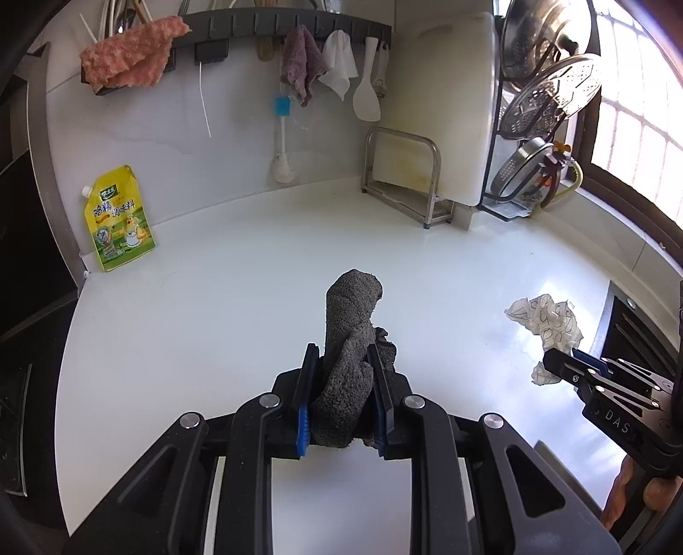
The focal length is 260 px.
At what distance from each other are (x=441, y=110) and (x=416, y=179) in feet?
0.477

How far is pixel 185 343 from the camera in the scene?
25.4 centimetres

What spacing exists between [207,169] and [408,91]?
0.425 m

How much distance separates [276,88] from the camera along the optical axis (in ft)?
1.248

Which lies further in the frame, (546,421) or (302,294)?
(302,294)

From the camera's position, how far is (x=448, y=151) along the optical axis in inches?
14.73

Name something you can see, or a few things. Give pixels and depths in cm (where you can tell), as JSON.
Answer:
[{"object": "paper", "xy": [547, 320], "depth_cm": 15.7}, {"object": "white cutting board", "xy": [444, 107], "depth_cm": 35.6}, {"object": "dark grey cloth", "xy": [350, 342], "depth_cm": 10.4}, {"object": "yellow seasoning pouch", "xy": [120, 220]}, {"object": "lid rack", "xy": [551, 98]}, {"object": "white counter", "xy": [214, 308], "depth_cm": 30.0}]

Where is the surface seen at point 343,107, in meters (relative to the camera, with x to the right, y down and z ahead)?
(0.003, -0.378, 0.462)

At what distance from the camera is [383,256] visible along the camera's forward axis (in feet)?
1.298

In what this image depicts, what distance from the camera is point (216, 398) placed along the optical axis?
209 mm

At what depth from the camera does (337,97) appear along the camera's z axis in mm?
443

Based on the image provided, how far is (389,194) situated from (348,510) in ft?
1.809

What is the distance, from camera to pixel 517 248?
1.460 ft

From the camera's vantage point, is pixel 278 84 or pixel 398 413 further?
pixel 278 84

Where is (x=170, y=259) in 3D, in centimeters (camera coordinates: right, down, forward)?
(-29.8, -4.6, 38.4)

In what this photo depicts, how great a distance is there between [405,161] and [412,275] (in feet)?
0.835

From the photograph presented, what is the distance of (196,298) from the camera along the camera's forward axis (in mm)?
312

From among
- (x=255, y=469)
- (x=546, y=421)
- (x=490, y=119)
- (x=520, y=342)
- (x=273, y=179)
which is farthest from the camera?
(x=273, y=179)
